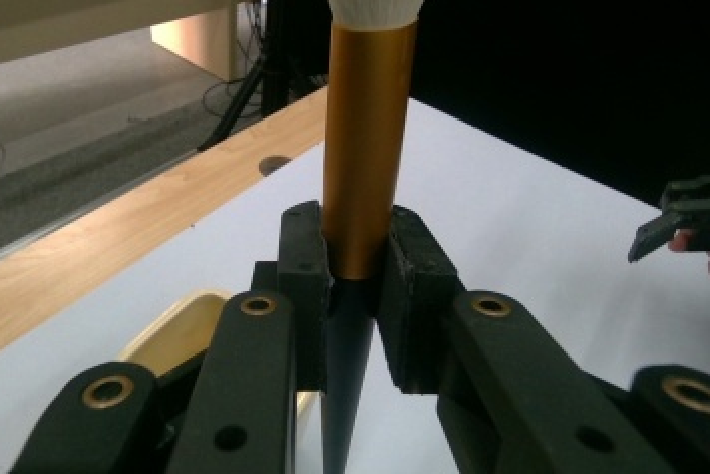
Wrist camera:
How big is the copper ferrule @ (370, 53) along its longest side? (Unit: centimeters) Number only.
4.8
How wide does the hand have to open to take the copper ferrule @ (370, 53)? (Unit: centimeters) Number only.
1.4
Looking at this photo, what's the depth of the copper ferrule @ (370, 53)? (Unit: centimeters) Number only.
7.4
